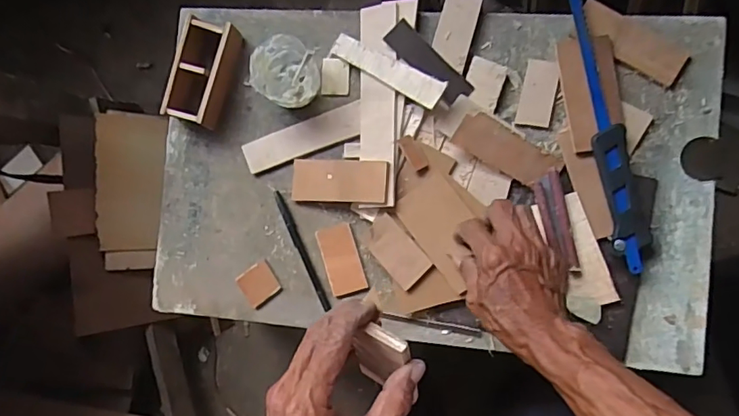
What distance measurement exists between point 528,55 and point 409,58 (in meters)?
0.12

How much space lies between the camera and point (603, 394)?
1.165 feet

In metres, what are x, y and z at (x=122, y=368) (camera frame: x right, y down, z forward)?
(-0.536, 0.349, 1.159)

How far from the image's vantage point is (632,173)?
0.52m

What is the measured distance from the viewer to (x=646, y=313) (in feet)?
1.70

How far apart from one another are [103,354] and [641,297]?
1.09 metres

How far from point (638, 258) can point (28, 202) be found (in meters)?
1.27

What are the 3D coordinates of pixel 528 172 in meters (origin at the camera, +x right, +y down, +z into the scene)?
(0.158, -0.035, 0.528)

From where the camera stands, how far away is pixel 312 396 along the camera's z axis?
31.6 centimetres

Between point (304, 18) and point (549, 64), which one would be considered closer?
point (549, 64)

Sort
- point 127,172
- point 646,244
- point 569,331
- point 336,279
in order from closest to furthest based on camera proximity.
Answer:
point 569,331 < point 646,244 < point 336,279 < point 127,172

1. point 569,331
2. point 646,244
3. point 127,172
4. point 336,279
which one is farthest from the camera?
point 127,172

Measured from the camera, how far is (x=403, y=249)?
0.54 meters

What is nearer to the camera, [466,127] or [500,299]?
[500,299]

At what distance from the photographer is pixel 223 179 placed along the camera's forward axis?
1.964ft

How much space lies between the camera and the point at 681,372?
1.670 ft

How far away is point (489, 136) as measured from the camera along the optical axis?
20.75 inches

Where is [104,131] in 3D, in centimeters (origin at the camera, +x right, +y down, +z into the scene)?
(-48.9, -14.0, 98.4)

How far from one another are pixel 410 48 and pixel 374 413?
360 mm

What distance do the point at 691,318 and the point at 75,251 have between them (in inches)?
37.06

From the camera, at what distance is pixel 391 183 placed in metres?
0.54

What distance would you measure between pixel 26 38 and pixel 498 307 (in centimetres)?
125.3

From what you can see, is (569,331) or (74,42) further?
(74,42)
